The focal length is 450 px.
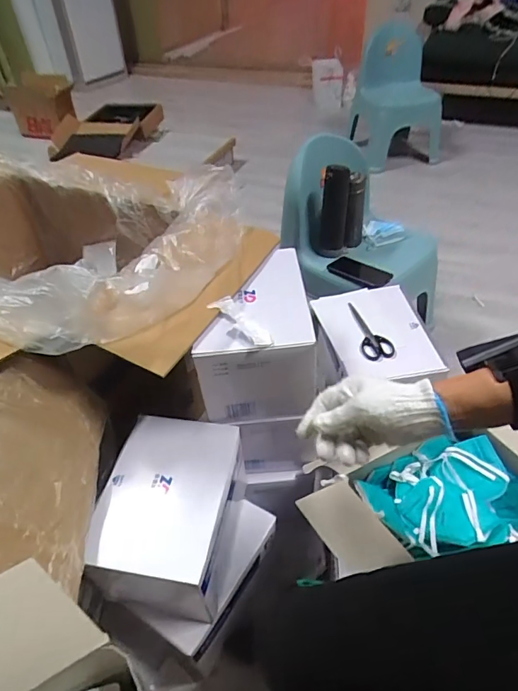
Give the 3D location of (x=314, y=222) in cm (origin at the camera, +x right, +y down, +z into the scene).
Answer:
(15.3, -33.8, 124.1)

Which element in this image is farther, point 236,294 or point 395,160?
point 395,160

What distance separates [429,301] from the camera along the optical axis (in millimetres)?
1397

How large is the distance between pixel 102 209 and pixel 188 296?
1.641 feet

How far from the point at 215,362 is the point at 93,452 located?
244mm

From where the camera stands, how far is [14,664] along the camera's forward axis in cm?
39.0

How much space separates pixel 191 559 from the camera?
25.38 inches

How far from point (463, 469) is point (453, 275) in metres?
1.20

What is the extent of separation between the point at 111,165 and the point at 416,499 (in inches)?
43.46

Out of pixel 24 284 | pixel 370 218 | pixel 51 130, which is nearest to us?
pixel 24 284

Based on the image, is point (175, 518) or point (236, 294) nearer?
point (175, 518)

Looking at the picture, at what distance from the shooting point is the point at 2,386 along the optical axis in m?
0.65

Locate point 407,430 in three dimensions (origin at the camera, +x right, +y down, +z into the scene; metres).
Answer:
(0.158, 0.090, 0.477)

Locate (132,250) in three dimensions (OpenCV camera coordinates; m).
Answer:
(-0.324, -0.244, 1.157)

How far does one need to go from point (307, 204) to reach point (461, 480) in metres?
1.04

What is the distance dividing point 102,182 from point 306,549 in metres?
0.95

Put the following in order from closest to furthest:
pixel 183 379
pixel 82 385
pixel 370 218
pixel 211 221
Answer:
pixel 82 385
pixel 211 221
pixel 183 379
pixel 370 218

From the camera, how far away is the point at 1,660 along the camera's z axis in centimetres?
39.0

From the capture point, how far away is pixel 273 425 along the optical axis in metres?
0.82

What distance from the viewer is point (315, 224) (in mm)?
1251

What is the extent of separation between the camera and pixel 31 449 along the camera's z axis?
24.96 inches

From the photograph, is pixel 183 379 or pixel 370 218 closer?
pixel 183 379

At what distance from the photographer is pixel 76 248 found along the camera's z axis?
3.988 feet
